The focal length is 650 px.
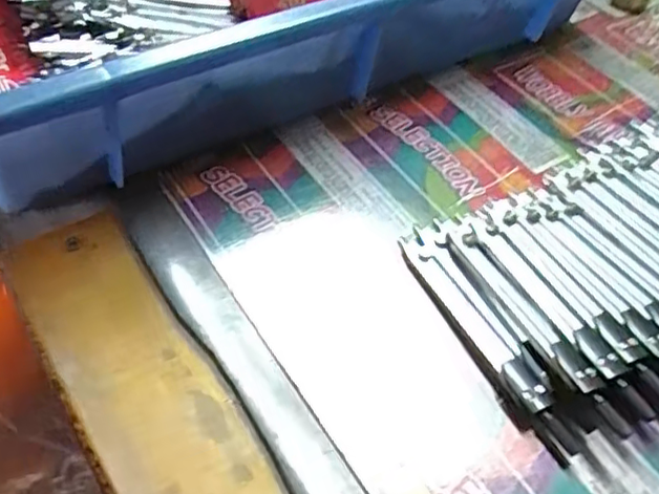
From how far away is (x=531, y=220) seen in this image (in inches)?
13.21

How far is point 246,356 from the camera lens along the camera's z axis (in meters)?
0.27

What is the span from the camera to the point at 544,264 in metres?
0.32

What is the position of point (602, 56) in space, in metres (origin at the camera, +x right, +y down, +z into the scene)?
(0.181, -0.129, 0.456)

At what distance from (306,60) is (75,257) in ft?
0.49

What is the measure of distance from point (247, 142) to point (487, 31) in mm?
176

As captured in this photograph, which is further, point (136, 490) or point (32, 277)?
point (32, 277)

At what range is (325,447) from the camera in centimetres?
25.7

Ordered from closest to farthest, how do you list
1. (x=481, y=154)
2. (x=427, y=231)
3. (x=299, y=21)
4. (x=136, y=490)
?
(x=136, y=490) < (x=299, y=21) < (x=427, y=231) < (x=481, y=154)

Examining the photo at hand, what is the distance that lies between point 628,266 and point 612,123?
0.12m

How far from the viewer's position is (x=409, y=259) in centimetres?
32.0

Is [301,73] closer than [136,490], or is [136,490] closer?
[136,490]

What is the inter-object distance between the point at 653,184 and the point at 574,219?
0.05 m

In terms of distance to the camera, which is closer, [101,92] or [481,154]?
[101,92]

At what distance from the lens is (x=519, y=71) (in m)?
0.43

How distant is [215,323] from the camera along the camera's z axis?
28.0 centimetres

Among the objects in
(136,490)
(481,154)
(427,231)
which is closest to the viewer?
(136,490)

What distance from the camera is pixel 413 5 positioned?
34.2cm

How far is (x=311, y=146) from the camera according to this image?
0.36m

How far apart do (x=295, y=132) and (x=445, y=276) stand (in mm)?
116

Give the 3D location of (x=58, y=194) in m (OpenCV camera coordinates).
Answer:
(-0.131, -0.025, 0.303)

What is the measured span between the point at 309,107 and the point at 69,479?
40.9 cm

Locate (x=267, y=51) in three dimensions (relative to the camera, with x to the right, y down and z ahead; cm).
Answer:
(-3.0, -9.2, 30.1)
